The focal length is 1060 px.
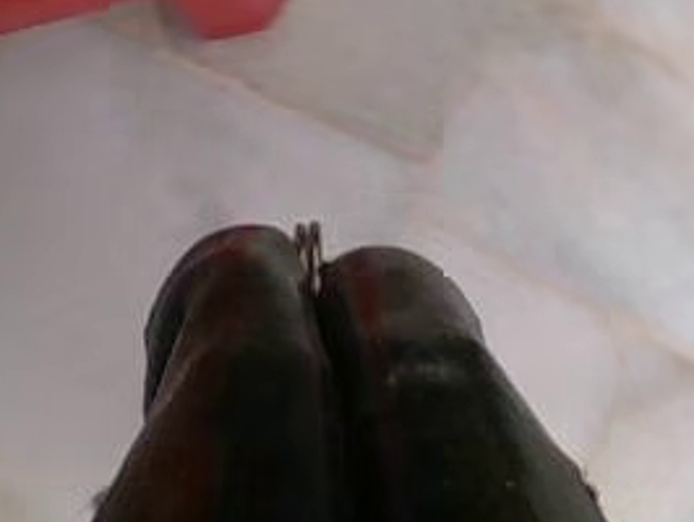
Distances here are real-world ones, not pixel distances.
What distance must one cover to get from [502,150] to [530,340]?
0.376 ft

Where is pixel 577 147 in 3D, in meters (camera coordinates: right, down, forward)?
(0.136, -0.068, 0.630)

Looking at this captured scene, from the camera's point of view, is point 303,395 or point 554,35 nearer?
point 303,395

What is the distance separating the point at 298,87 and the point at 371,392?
0.57 m

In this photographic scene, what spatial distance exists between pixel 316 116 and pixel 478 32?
109 millimetres

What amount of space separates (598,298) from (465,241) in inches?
3.35

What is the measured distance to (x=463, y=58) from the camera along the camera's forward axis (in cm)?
63.0

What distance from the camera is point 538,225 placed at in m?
0.63

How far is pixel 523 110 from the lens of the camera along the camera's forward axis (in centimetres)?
63.0

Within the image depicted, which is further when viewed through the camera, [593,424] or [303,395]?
[593,424]

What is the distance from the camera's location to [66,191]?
62.6 centimetres

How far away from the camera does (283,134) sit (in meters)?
0.63

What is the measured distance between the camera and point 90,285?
0.63 m

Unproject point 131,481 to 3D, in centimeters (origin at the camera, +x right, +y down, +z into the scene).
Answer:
(-1.3, 1.3, 6.3)

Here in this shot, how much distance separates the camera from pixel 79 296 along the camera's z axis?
0.62 metres

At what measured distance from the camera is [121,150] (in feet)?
2.06

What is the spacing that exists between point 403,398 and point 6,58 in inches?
24.07

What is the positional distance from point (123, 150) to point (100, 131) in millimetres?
18

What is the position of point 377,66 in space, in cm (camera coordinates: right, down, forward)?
(1.7, -11.7, 62.9)

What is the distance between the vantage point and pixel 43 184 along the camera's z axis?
0.62 metres

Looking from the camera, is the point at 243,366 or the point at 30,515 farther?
the point at 30,515
